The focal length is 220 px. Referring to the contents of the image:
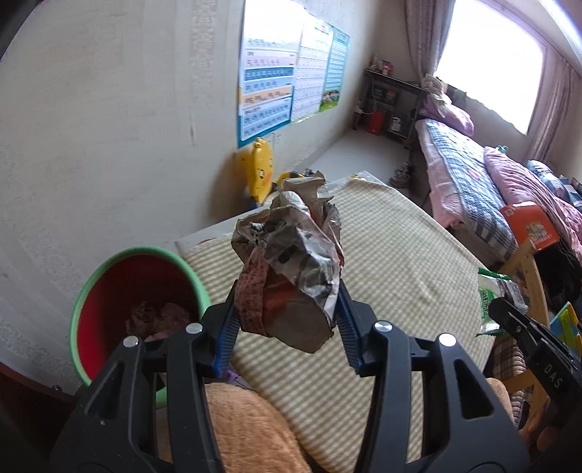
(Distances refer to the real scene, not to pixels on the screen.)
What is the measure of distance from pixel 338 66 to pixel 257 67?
0.924 meters

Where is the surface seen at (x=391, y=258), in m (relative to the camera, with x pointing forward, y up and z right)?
(0.385, -0.056, 0.190)

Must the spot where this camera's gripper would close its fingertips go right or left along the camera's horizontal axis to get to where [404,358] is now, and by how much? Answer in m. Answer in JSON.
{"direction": "right", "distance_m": 0.038}

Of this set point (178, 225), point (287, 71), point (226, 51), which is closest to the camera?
point (226, 51)

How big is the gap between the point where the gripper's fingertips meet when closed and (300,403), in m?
0.187

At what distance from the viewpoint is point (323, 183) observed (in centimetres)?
13.6

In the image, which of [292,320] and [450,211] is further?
[450,211]

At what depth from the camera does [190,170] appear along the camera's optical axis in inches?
22.83

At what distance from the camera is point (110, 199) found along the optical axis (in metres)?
0.373

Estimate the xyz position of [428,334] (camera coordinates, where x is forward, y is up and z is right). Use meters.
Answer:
(0.277, -0.169, 0.222)

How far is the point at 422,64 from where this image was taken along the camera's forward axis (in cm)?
162.9

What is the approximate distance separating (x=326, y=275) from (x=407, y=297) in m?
0.317

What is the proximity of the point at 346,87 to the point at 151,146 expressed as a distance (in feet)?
5.441

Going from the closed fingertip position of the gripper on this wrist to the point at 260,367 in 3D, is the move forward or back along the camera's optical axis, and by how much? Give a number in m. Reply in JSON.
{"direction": "forward", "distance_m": 0.102}

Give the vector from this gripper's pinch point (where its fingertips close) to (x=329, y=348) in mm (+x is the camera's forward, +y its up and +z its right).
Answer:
(131, -123, 53)

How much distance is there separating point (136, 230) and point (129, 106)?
1.003 ft

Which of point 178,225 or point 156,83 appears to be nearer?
point 156,83

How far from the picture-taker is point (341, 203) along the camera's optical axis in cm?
48.5

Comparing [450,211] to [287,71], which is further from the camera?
[287,71]

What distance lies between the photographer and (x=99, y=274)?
0.853 feet

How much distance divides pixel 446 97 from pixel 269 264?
8.453 ft

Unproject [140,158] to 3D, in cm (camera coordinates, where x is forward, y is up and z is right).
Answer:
(41.0, 15.8, -33.9)

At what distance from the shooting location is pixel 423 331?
282 mm

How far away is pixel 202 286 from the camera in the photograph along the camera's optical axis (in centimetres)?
27.1

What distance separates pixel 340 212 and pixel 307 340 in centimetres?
39.1

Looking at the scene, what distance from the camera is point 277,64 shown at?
0.680 meters

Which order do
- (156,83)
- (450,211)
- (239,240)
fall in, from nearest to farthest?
(239,240)
(156,83)
(450,211)
